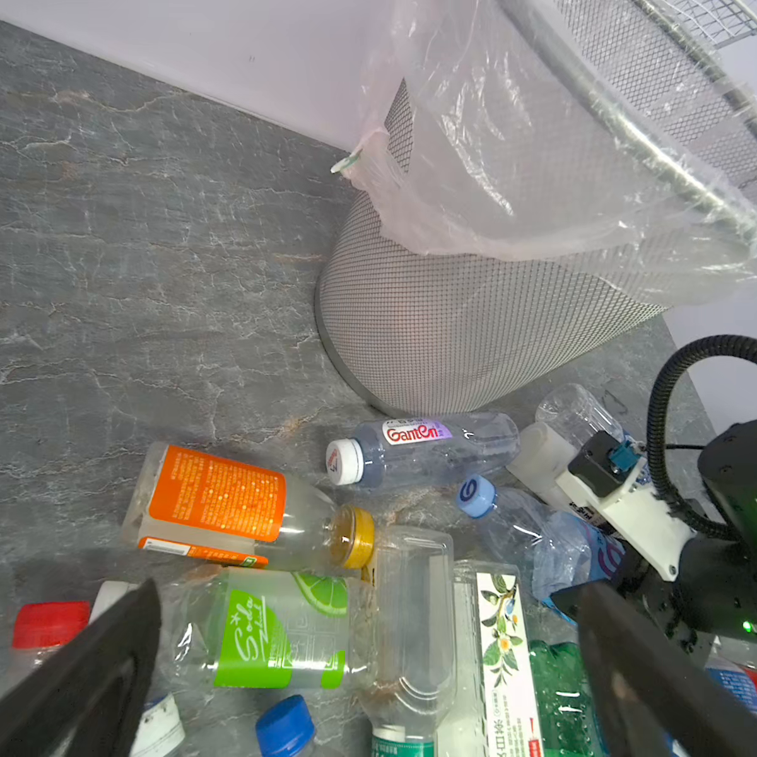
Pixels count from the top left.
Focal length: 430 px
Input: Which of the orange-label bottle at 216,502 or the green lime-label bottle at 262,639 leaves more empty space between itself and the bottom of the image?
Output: the orange-label bottle
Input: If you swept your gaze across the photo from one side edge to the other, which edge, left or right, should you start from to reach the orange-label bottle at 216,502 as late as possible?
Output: right
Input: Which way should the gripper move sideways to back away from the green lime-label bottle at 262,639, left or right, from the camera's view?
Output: right
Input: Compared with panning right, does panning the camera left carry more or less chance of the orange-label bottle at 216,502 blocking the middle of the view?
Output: more
